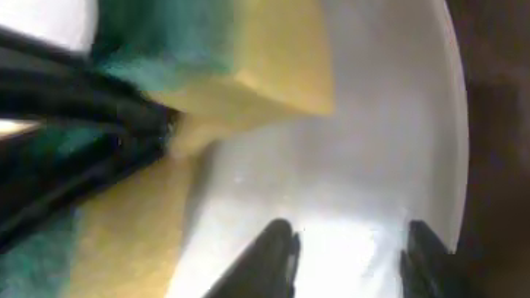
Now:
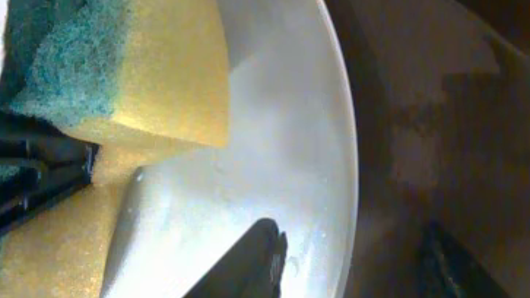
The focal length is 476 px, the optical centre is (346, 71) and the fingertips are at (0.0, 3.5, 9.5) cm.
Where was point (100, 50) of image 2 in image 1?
[218, 5]
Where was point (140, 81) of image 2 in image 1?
[259, 38]
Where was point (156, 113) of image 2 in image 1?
[272, 72]
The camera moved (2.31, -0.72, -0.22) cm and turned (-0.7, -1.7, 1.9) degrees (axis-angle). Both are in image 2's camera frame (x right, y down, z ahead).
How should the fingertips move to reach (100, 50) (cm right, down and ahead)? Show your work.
Same point in image 1: (218, 5)
Lens distortion: small
Without the rotation = (218, 5) rotated by (0.7, 1.7, -1.9) degrees = (231, 4)
Parallax in x = 231 − 100 = 131 px
Pixels from centre = 231 − 346 = -115 px
Depth = (focal length × move right − pixels from centre × move ahead) ÷ parallax = (476 × 2.31 − (-115) × (-0.22)) ÷ 131 = (1099.56 − 25.3) ÷ 131 = 1074.26 ÷ 131 = 8.2 cm
Right of the camera = (x − centre x) × depth ÷ focal length = (100 − 346) × 8.2 ÷ 476 = -4.2 cm
Down from the camera = (y − centre y) × depth ÷ focal length = (50 − 71) × 8.2 ÷ 476 = -0.4 cm
Offset = (right, down, depth) − fingertips = (-4.2, -0.4, 8.2) − (0.0, 3.5, 9.5) = (-4.2, -3.9, -1.3) cm
Between the fingers? no
